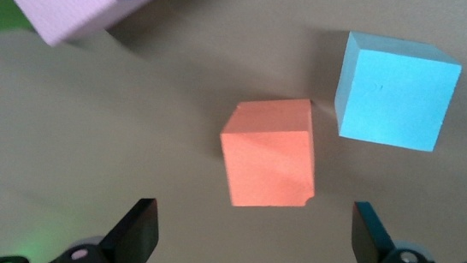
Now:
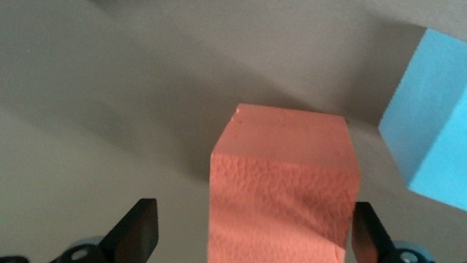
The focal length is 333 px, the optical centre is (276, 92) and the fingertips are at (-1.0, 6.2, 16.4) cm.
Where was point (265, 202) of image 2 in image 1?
[258, 158]
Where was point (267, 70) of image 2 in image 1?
[253, 77]
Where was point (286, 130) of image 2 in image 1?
[268, 114]
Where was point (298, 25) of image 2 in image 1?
[266, 45]
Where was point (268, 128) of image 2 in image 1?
[257, 114]
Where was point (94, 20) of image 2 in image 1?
[138, 65]
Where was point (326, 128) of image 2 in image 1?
[294, 108]
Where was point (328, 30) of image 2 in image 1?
[286, 44]
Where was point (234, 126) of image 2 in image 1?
[236, 116]
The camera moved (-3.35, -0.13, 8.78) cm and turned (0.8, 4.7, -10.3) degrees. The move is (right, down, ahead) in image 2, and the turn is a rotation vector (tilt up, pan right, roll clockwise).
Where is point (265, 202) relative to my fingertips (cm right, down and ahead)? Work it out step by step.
Match in image 1: (258, 158)
Lens distortion: small
With the camera's turn undone = (258, 158) rotated by (-0.8, -4.7, 10.3) degrees = (218, 157)
Parallax in x = 218 - 265 = -47 px
Pixels from centre = 218 - 276 = -58 px
Depth = (focal length · move right - pixels from centre · move ahead) / parallax = (333 · (-3.35) - (-58) · 8.78) / (-47) = (-1115.55 - (-509.24)) / (-47) = -606.31 / (-47) = 12.9 cm
Right of the camera = (x - centre x) · depth / focal length = (265 - 276) · 12.9 / 333 = -0.4 cm
Down from the camera = (y - centre y) · depth / focal length = (202 - 92) · 12.9 / 333 = 4.3 cm
From the fingertips = (right, down, depth) - fingertips = (-0.4, 4.3, 12.9) - (-1.0, 6.2, 16.4) = (0.6, -1.9, -3.5) cm
If I closed now, would that point be between the fingertips? no
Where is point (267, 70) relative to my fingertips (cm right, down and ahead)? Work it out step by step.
Match in image 1: (253, 77)
Lens distortion: small
With the camera's turn undone = (253, 77) rotated by (-0.8, -4.7, 10.3) degrees = (228, 75)
Parallax in x = 228 - 267 = -39 px
Pixels from centre = 228 - 276 = -48 px
Depth = (focal length · move right - pixels from centre · move ahead) / parallax = (333 · (-3.35) - (-48) · 8.78) / (-39) = (-1115.55 - (-421.44)) / (-39) = -694.11 / (-39) = 17.8 cm
Right of the camera = (x - centre x) · depth / focal length = (267 - 276) · 17.8 / 333 = -0.5 cm
Down from the camera = (y - centre y) · depth / focal length = (70 - 92) · 17.8 / 333 = -1.2 cm
From the fingertips = (right, down, depth) - fingertips = (-0.5, -1.2, 17.8) - (-1.0, 6.2, 16.4) = (0.5, -7.4, 1.4) cm
If I closed now, would that point be between the fingertips? no
